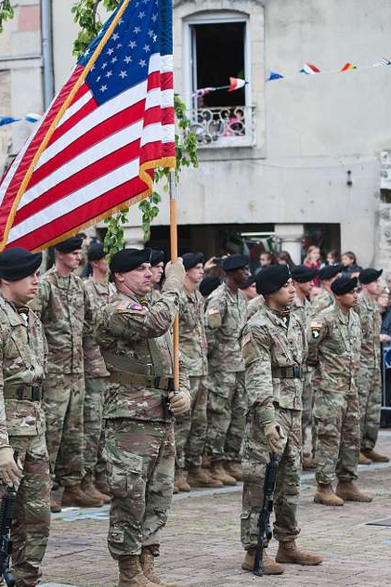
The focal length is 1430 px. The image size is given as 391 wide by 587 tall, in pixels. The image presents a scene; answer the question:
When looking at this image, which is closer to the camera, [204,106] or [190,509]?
[190,509]

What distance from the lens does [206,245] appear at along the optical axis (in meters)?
24.3

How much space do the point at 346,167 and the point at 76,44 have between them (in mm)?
11125

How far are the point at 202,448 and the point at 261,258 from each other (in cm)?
706

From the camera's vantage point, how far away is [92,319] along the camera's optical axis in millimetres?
12235

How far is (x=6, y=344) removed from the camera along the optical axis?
7.98 m

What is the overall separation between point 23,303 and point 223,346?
20.0 feet

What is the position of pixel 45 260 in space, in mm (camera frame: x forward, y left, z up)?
(21985, 2312, 507)

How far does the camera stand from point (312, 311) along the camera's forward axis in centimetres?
1393

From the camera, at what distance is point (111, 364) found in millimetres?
8698

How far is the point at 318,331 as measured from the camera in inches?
509

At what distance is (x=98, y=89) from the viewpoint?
966cm

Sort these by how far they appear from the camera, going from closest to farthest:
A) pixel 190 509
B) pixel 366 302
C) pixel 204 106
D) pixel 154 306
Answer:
1. pixel 154 306
2. pixel 190 509
3. pixel 366 302
4. pixel 204 106

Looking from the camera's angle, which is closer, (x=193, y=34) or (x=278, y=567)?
(x=278, y=567)

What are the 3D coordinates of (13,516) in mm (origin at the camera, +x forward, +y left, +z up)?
(7777, 991, -1216)

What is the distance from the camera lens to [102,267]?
512 inches

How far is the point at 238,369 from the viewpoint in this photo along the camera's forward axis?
46.1 ft

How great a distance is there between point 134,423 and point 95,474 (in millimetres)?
4668

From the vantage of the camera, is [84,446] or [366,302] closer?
[84,446]

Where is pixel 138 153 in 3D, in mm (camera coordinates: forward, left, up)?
(9207, 364, 898)

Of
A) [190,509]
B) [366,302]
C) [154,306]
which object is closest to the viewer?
[154,306]

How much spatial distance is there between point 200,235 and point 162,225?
2.46ft

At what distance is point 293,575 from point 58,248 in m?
3.85
